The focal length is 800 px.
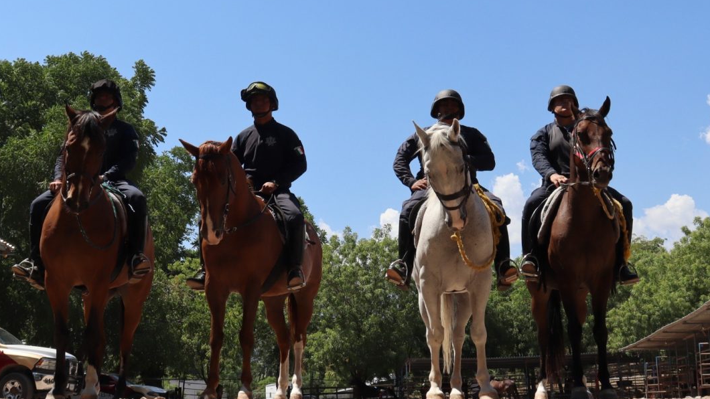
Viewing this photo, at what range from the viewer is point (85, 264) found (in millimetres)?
9927

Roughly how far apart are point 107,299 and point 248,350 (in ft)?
7.11

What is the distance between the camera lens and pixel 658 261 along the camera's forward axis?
55.8 m

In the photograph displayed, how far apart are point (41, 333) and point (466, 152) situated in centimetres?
2493

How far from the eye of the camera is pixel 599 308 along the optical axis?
33.4 ft

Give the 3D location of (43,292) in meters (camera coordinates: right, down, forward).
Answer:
(-11.61, 3.46, 29.59)

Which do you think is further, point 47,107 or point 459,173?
point 47,107

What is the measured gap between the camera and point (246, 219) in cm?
1043

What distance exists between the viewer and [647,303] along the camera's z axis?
1884 inches

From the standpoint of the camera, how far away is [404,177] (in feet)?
37.1

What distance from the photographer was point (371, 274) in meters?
45.0

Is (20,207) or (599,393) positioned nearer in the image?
(599,393)

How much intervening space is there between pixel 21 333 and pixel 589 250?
2711cm

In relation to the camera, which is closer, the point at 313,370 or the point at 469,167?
the point at 469,167

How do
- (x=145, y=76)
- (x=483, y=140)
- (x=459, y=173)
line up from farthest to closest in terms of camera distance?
1. (x=145, y=76)
2. (x=483, y=140)
3. (x=459, y=173)

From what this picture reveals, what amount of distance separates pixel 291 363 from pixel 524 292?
17832mm

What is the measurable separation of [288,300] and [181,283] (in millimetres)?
31046

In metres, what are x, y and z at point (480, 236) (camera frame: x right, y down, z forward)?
(1.52, 0.45, 9.65)

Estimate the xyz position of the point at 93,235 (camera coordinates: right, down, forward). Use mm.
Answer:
(-3290, 451, 9996)

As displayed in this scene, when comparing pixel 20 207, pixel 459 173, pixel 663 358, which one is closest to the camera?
pixel 459 173

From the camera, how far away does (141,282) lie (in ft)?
40.0

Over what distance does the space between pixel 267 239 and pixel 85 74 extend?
26418 millimetres

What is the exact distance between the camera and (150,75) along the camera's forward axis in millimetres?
38038
